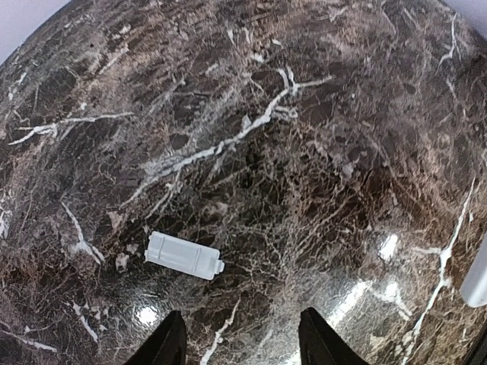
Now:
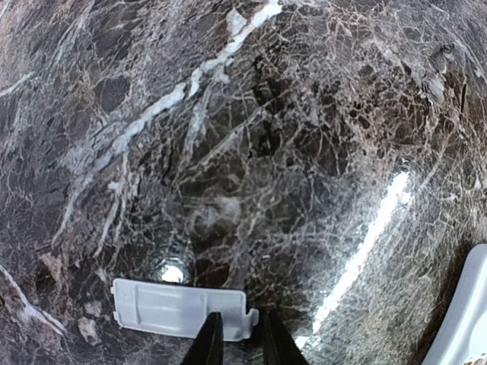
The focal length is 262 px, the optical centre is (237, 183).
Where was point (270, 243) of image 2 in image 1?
[237, 229]
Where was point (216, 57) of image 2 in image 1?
[232, 138]
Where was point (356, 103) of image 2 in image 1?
[294, 172]
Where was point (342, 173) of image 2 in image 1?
[279, 204]
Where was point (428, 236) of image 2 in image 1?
[326, 248]
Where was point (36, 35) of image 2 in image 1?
[137, 91]
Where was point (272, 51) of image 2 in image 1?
[259, 140]
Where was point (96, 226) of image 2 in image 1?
[152, 203]
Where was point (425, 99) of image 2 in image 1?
[337, 175]
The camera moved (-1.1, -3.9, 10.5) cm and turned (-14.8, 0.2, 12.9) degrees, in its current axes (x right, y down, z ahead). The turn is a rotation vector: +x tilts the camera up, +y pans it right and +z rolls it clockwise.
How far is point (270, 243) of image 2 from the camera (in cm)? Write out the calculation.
In image 1: (237, 229)
Lens distortion: small
Without the rotation = (237, 229) rotated by (14.8, -0.2, -12.9) degrees = (239, 160)
Disparity in y = 160 - 243 = -83 px
Pixels from centre = 160 - 183 = -23 px
Depth = (focal length × move down - pixels from centre × move ahead) / disparity = (262 × (-3.9) - (-23) × 10.5) / (-83) = (-1021.8 - (-241.5)) / (-83) = -780.3 / (-83) = 9.4 cm
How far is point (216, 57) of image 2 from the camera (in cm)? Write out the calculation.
In image 1: (232, 138)
Lens distortion: too large to triangulate
Depth ≈ 9.5 cm
